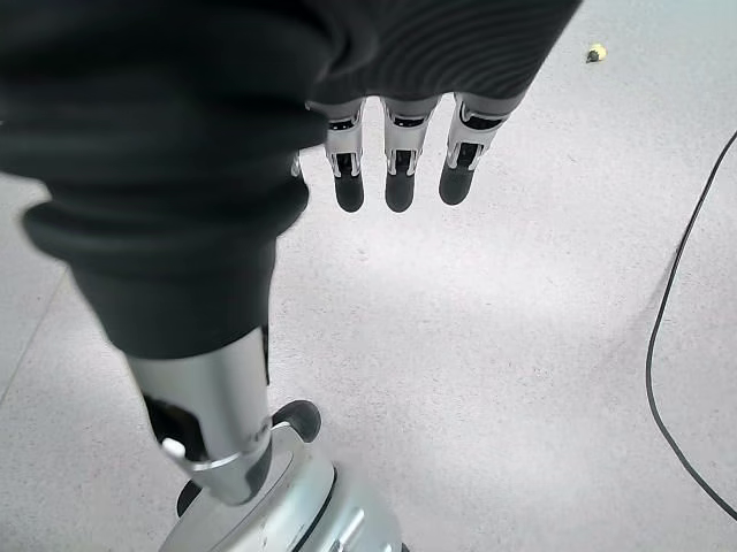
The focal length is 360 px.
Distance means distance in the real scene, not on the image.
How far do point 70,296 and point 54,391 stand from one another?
0.155 m

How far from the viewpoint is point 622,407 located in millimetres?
530

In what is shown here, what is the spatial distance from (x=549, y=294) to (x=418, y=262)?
8.37 inches

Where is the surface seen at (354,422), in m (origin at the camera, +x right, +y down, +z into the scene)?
(0.004, 0.186, 0.524)

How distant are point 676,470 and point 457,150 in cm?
62.4

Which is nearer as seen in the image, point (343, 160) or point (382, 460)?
point (343, 160)

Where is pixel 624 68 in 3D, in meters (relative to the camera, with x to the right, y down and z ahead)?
(0.545, -0.449, 0.720)

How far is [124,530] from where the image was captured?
19.44 inches

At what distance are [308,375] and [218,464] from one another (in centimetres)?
47.1

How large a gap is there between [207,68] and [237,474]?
3.31 inches

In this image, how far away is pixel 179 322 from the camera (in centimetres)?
6.1

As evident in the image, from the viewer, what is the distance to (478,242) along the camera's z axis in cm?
61.2

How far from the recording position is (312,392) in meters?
0.537

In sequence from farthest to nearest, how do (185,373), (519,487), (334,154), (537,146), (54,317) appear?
1. (537,146)
2. (54,317)
3. (519,487)
4. (334,154)
5. (185,373)

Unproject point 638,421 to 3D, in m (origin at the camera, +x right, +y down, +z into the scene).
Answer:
(0.414, 0.185, 0.525)

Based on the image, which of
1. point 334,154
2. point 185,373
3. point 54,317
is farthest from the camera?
point 54,317

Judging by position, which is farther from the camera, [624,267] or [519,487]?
[624,267]

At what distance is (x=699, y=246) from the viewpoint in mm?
603

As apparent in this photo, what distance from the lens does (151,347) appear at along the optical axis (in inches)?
2.48

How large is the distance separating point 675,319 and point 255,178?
73.3 cm

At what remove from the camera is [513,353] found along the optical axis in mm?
554

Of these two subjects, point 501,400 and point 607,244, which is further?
point 607,244

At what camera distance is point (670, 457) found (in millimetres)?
509
